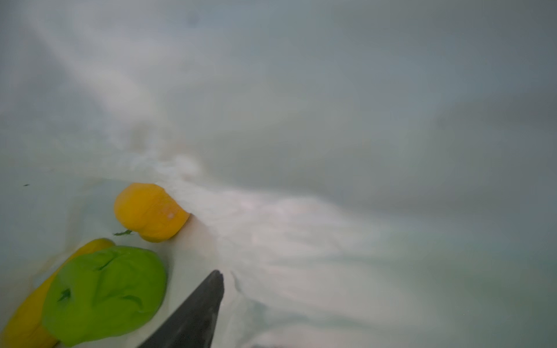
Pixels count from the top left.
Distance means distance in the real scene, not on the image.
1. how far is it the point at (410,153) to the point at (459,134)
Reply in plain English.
They're about 4.0 cm apart.
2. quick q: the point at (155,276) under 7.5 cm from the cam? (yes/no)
No
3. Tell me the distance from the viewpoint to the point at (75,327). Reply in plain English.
I'd estimate 14.7 cm.
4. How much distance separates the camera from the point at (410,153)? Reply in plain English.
Somewhere near 17.3 cm.
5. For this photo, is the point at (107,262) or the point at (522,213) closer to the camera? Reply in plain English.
The point at (522,213), I think.
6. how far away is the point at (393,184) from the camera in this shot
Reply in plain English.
Close to 16.5 cm.
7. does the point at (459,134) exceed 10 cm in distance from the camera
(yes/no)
Yes
